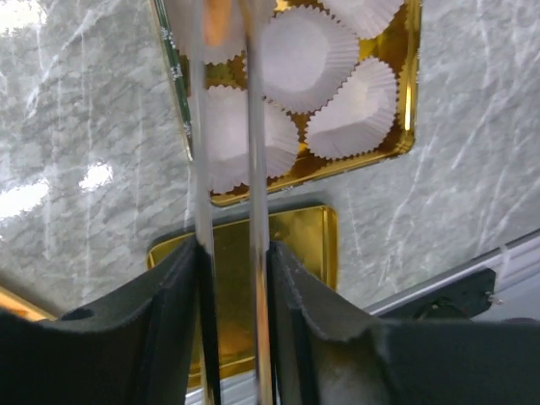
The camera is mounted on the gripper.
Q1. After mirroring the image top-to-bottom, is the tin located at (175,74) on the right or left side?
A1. left

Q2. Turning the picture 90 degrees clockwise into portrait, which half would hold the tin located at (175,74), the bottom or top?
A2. top

